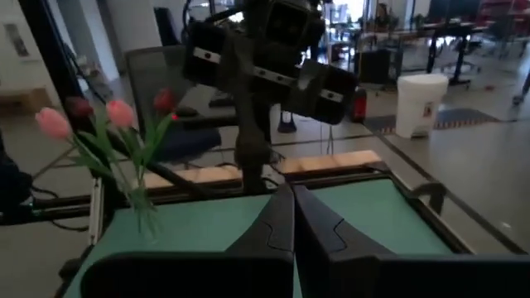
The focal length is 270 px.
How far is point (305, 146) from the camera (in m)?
2.760
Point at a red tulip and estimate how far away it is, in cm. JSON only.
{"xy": [164, 99], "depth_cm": 50.6}
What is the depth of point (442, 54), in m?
4.189
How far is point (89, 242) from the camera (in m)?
0.589
